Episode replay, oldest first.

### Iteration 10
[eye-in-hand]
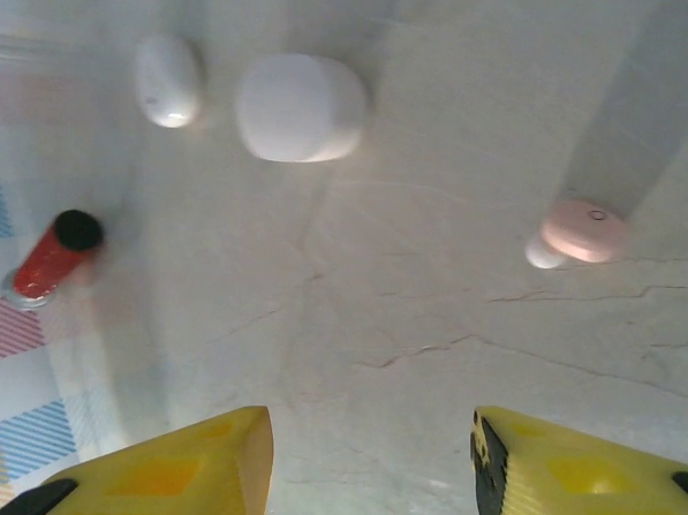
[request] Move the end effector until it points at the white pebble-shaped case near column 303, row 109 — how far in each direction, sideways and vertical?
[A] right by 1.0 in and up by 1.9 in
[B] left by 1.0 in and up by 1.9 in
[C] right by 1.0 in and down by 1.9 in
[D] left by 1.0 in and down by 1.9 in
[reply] B
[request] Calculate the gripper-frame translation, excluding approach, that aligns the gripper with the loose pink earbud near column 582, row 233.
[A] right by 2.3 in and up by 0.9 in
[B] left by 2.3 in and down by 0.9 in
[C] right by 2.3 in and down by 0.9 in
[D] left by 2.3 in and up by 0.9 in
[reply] A
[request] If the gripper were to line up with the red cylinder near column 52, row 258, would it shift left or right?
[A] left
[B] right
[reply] A

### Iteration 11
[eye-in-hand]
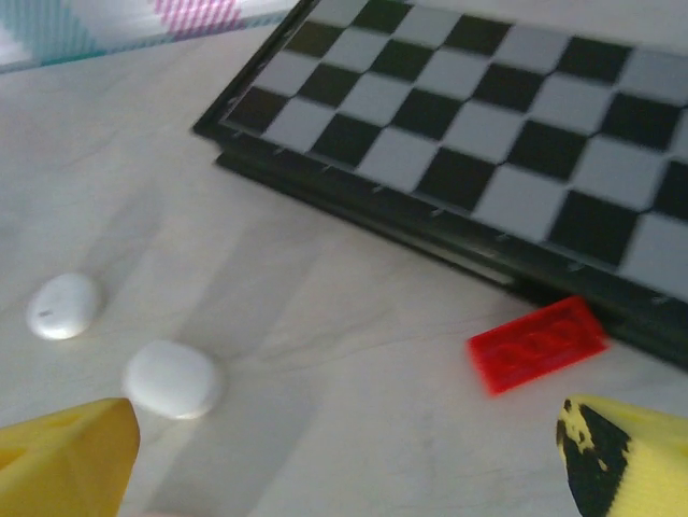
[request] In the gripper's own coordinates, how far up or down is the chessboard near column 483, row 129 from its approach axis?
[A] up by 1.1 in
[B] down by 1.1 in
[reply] A
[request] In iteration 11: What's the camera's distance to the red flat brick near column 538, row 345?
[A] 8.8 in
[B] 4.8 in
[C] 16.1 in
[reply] A
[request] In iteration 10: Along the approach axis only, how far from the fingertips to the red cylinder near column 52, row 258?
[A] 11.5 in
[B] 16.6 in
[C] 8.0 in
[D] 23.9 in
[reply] A
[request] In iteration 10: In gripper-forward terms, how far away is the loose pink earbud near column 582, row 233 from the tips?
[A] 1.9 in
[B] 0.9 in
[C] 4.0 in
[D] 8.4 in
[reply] A
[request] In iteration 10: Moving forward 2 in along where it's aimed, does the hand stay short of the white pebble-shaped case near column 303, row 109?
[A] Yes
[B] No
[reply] A
